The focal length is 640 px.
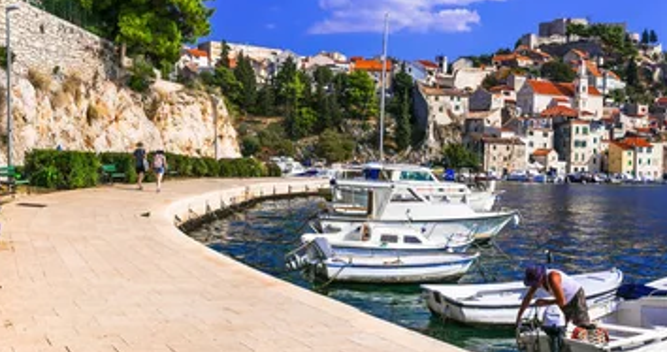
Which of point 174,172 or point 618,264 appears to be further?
point 174,172

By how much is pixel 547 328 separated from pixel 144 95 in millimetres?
33517

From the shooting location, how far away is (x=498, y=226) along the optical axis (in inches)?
928

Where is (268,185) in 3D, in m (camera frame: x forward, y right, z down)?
(37.22, -3.79, 0.54)

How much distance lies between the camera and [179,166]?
1382 inches

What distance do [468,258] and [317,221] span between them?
5561 mm

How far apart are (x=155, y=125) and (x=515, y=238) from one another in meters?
22.1

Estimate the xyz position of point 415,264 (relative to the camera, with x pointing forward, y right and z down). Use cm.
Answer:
(1525, 194, 210)

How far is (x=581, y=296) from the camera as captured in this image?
8441 millimetres

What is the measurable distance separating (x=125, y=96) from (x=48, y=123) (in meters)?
7.80

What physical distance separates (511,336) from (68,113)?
84.6 feet

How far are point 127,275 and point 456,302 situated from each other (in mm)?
5694

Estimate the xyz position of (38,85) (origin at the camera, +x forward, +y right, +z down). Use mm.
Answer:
(28772, -13361, -4103)

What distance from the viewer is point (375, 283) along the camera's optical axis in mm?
15126

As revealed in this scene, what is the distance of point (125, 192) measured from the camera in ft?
75.3

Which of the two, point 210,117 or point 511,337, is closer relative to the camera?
point 511,337

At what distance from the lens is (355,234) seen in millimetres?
16237

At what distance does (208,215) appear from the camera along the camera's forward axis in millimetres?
24614

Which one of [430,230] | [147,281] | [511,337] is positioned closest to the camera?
[147,281]

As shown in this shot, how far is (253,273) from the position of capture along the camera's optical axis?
10006 mm

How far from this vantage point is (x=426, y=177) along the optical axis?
26.1 m

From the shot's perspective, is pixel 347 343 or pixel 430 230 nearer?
pixel 347 343

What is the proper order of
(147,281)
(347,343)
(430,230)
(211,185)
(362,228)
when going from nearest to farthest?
(347,343) → (147,281) → (362,228) → (430,230) → (211,185)
